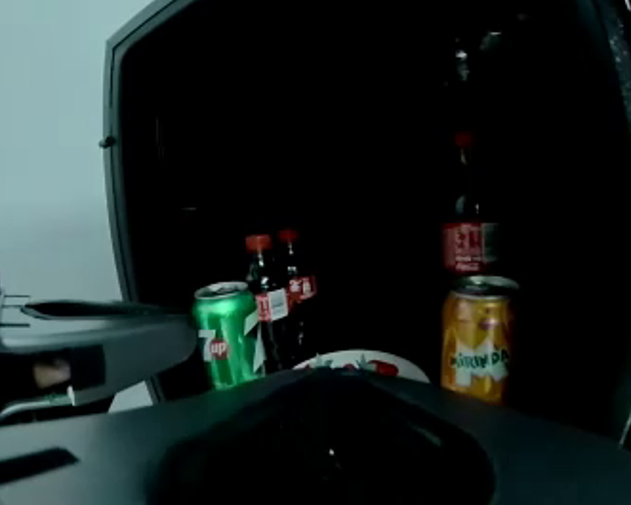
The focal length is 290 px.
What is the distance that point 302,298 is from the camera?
0.375 metres

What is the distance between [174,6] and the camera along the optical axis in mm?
169

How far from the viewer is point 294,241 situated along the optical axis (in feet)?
1.248

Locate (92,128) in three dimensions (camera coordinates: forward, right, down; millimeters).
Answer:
(406, -388, -206)

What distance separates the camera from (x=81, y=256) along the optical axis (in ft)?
1.407

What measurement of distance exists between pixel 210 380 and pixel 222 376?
0.052 feet

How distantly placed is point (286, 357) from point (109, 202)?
0.255 m

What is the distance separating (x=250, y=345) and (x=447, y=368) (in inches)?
6.97

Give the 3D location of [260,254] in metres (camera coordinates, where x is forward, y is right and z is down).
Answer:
(0.327, -0.063, 0.002)

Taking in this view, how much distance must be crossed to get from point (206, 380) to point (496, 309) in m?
0.265

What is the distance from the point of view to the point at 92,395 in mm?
101

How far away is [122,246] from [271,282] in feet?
0.521

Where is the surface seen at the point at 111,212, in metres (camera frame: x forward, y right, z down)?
(0.229, -0.183, -0.033)

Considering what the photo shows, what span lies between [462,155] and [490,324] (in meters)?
0.155

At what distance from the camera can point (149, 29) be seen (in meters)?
0.184

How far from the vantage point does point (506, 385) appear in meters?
0.178

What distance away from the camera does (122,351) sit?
0.113 meters

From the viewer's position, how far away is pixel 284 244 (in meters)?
0.372
